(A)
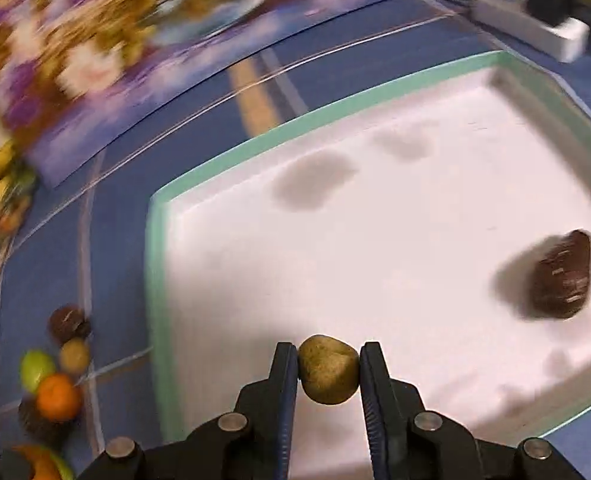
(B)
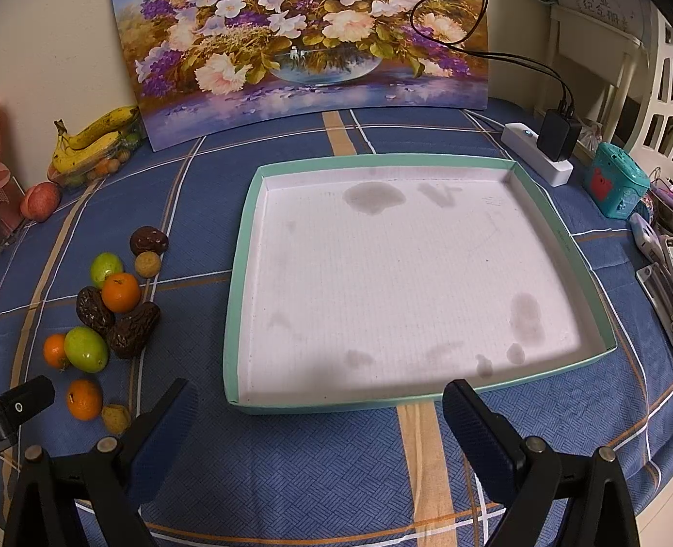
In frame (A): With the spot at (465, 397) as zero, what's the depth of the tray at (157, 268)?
0.081 meters
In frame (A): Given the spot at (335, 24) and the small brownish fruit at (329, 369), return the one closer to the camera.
the small brownish fruit at (329, 369)
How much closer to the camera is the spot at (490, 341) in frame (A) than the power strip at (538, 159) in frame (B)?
0.155 meters
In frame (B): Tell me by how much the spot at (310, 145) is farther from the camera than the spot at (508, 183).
0.052 meters
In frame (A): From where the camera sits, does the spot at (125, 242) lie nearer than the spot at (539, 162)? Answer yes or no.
no
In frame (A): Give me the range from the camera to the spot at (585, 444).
0.116 meters
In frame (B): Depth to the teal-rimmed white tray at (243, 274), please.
0.214 meters
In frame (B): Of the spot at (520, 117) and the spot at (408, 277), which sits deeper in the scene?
the spot at (520, 117)
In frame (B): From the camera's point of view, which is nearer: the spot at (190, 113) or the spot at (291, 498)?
the spot at (291, 498)
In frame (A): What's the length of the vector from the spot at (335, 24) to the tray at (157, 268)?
0.327 meters
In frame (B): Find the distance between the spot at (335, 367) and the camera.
0.192 meters
